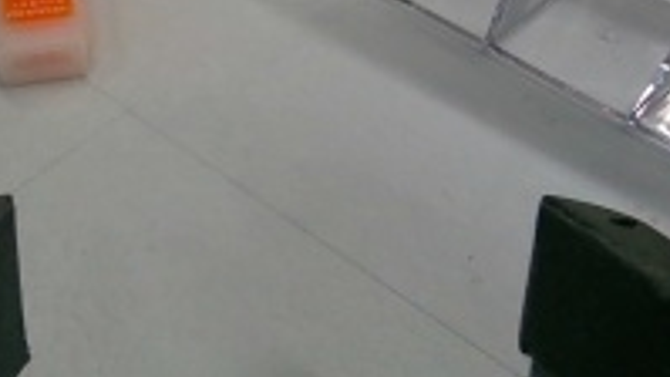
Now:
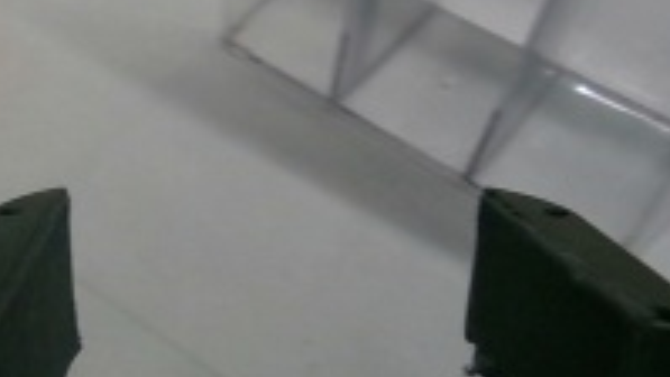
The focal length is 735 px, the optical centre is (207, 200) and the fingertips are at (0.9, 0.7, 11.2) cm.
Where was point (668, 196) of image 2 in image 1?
out of view
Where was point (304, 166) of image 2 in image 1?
[461, 100]
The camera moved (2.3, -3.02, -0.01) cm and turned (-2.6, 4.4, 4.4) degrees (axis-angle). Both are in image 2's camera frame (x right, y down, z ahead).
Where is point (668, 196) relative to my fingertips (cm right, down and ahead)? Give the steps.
Match in image 1: out of view, so can't triangulate
Estimated depth ≈ 18.8 cm
Right of the camera = (x - centre x) · depth / focal length = (668 - 207) · 18.8 / 735 = 11.8 cm
Down from the camera = (y - centre y) · depth / focal length = (196 - 200) · 18.8 / 735 = -0.1 cm
From the fingertips = (right, down, depth) - fingertips = (11.8, -0.1, 18.8) - (0.9, 0.7, 11.2) = (10.9, -0.8, 7.6) cm
Between the fingers? no
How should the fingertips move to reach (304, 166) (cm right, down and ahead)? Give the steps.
Match in image 1: (461, 100)
Lens distortion: small
With the camera's turn undone = (461, 100) rotated by (2.6, -4.4, -4.4) degrees = (392, 52)
Parallax in y = 52 - 166 = -114 px
Pixels from centre = 52 - 200 = -148 px
Depth = (focal length · move down - pixels from centre · move ahead) / parallax = (735 · (-3.02) - (-148) · (-0.01)) / (-114) = (-2219.7 - 1.48) / (-114) = -2221.18 / (-114) = 19.5 cm
Right of the camera = (x - centre x) · depth / focal length = (304 - 207) · 19.5 / 735 = 2.6 cm
Down from the camera = (y - centre y) · depth / focal length = (166 - 200) · 19.5 / 735 = -0.9 cm
From the fingertips = (right, down, depth) - fingertips = (2.6, -0.9, 19.5) - (0.9, 0.7, 11.2) = (1.7, -1.6, 8.3) cm
Between the fingers? no
